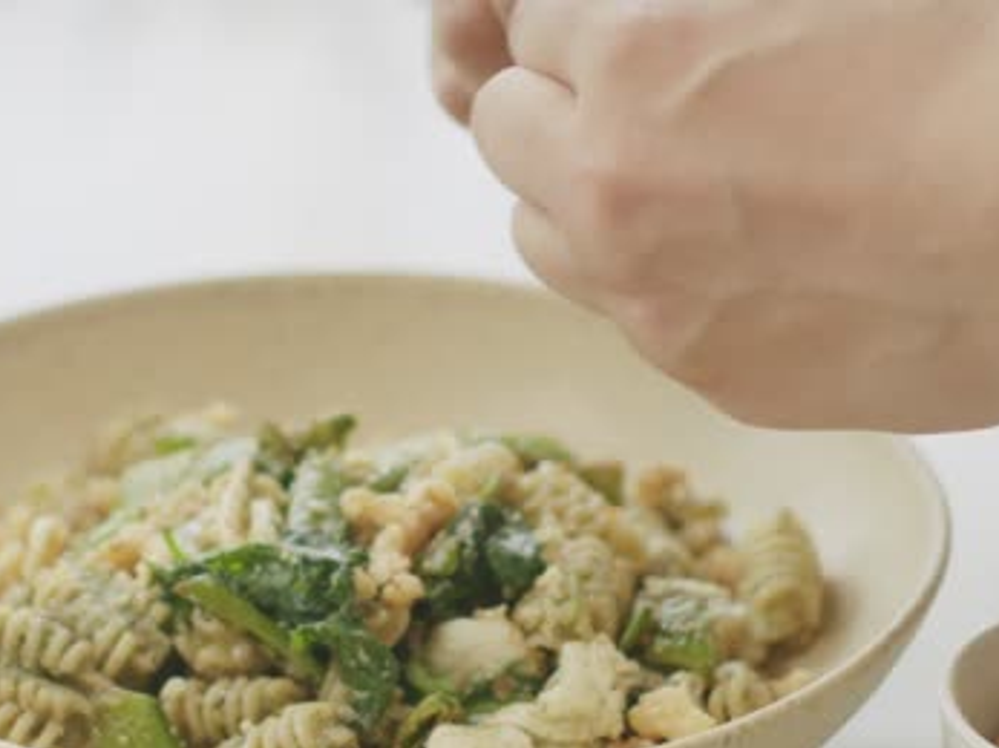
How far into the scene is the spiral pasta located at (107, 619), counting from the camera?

69.1 centimetres

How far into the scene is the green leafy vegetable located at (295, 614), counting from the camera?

68.4 centimetres

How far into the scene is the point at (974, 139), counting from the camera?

56.9 centimetres

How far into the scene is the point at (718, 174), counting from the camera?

57.8 centimetres

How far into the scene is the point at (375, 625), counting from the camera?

68.7 centimetres

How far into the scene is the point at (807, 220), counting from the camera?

57.7 centimetres

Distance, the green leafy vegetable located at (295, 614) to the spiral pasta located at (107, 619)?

3.7 centimetres

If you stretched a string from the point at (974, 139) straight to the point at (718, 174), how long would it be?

4.2 centimetres

